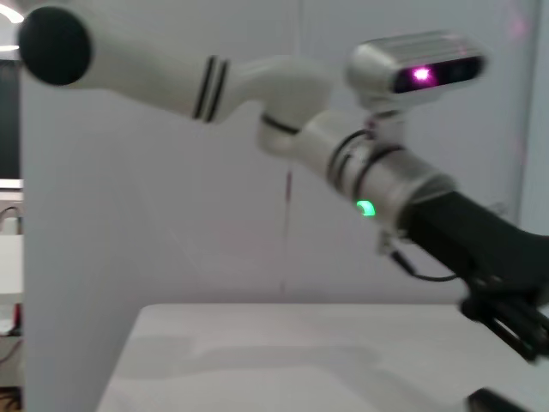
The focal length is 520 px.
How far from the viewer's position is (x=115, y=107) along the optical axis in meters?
0.68

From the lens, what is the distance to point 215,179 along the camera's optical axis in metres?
0.72

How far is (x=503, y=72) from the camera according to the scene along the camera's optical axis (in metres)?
0.76

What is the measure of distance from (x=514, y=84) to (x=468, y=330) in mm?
361

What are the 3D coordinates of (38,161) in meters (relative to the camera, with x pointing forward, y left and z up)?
(0.678, 0.313, 0.059)

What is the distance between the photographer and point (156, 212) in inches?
27.94

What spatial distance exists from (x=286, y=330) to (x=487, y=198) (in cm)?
37.5

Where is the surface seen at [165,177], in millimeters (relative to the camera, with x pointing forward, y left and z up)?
(705, 156, 41)

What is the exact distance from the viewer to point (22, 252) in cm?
69.2

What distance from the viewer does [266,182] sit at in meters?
0.73

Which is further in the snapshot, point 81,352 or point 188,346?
point 81,352

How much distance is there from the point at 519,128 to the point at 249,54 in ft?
1.36

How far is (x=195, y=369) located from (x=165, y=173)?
28.8 centimetres

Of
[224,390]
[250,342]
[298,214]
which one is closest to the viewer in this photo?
[224,390]

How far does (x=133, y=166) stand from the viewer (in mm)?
697

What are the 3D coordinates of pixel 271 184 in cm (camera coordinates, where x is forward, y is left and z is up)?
(73.1, 1.2, 3.3)

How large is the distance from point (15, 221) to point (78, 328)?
1.10m

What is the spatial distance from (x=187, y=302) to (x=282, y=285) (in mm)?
137

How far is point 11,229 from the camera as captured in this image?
1644 millimetres

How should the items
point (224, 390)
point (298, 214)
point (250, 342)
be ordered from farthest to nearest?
point (298, 214), point (250, 342), point (224, 390)

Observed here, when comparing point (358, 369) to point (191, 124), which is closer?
point (358, 369)

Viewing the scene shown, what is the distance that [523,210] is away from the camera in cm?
79.0
